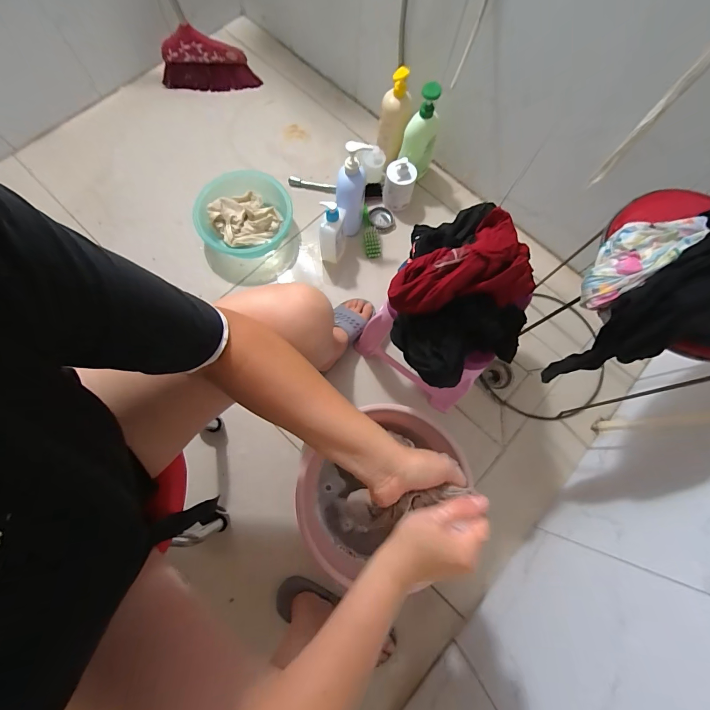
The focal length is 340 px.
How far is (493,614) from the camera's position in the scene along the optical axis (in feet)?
2.347

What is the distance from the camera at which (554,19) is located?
686 mm

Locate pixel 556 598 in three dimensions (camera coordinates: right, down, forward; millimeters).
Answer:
(367, 443, 629)

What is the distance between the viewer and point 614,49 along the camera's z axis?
2.187ft

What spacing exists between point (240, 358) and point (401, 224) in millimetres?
857

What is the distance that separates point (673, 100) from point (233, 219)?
98.4 cm

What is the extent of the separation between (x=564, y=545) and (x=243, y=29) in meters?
1.829

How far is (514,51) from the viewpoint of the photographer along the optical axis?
2.516 feet

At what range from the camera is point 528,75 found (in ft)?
2.582

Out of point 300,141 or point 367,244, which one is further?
point 300,141

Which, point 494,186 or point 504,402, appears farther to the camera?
point 494,186

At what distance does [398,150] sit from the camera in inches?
41.07

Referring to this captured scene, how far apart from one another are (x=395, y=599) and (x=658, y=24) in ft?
3.222

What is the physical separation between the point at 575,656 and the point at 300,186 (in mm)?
1236

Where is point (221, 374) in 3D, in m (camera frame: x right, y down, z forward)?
(-0.132, 0.020, 0.342)

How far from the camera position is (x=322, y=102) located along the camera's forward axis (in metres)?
1.181

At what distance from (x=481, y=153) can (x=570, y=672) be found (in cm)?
116.1

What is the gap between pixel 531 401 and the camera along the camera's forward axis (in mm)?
933

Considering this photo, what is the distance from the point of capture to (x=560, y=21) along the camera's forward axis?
680 mm

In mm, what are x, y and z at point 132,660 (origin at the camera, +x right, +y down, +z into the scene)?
(-232, 319, 361)

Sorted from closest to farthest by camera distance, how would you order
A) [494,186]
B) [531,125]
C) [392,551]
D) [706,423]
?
[392,551], [706,423], [531,125], [494,186]

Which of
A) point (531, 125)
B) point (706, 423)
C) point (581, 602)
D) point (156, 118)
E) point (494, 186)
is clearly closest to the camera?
point (581, 602)
